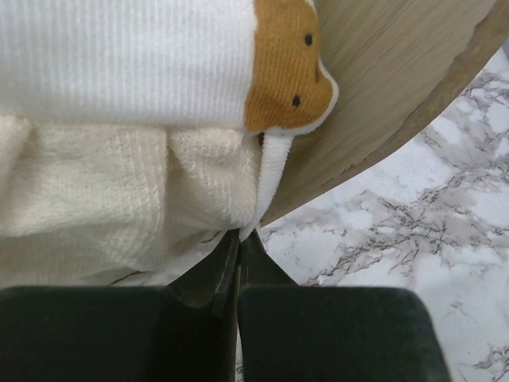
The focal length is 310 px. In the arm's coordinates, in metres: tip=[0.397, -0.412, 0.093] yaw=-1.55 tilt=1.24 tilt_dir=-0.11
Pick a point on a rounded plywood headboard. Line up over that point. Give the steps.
Rounded plywood headboard: pixel (402, 57)
Going straight down, the gripper lands at: (209, 256)
Offset right in the image: about 0.013 m
Offset up in the image: about 0.028 m
Image right, in the arm's axes = (cos(yaw), sin(yaw)) = (cos(-1.55), sin(-1.55)) = (0.021, -1.000)
Image up, in the arm's axes = (-sin(yaw), cos(yaw)) = (1.000, 0.021)
Move = offset right * image right + offset up * image up = 0.013 * (0.021, -1.000) + 0.028 * (1.000, 0.021) = (0.028, -0.012) m
Target = tip + move = (0.397, -0.412) + (0.028, -0.012) = (0.425, -0.424) m
Length of the move = sqrt(0.028^2 + (-0.012)^2) = 0.030 m
Lined up already (within 0.02 m)? 0.030 >= 0.02, so no
